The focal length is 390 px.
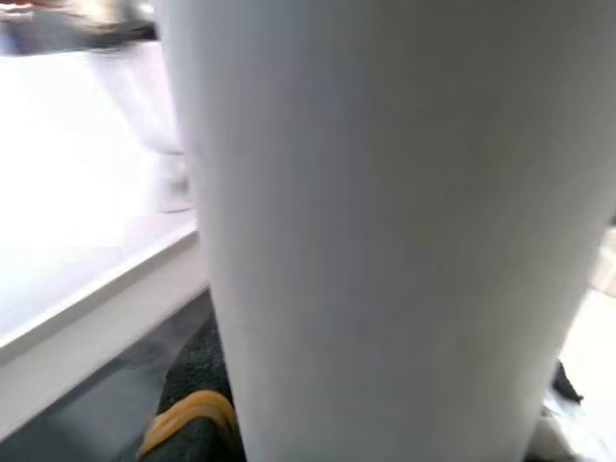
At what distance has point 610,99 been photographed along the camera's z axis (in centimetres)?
4.2

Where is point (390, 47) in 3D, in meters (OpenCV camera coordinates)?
(0.008, -0.018, 0.039)

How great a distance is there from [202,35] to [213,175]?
1.6 cm

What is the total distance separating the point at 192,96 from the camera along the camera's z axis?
0.160ft

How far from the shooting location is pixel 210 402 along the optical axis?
62mm

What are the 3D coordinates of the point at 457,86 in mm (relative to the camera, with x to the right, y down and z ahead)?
(15, -15, 39)

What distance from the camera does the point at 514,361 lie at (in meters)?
0.06

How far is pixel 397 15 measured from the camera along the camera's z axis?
38 millimetres

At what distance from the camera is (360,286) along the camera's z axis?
0.05m

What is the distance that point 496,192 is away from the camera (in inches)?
1.67

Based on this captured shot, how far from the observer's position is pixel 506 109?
4.0 centimetres

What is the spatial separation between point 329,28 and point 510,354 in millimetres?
49

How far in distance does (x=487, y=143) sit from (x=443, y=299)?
0.74 inches

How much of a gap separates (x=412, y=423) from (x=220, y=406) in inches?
1.18
